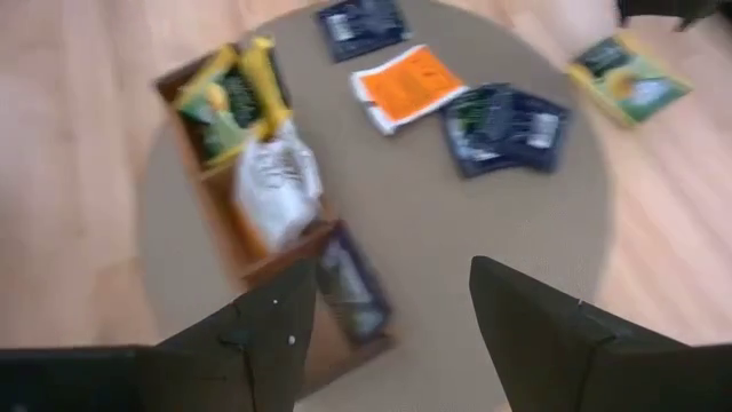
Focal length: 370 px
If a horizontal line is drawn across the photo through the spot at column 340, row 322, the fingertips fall above it.
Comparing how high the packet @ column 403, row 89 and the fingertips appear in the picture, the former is higher.
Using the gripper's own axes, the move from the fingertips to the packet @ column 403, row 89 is 2.3 centimetres right, 3.9 centimetres up and 23.4 centimetres forward.
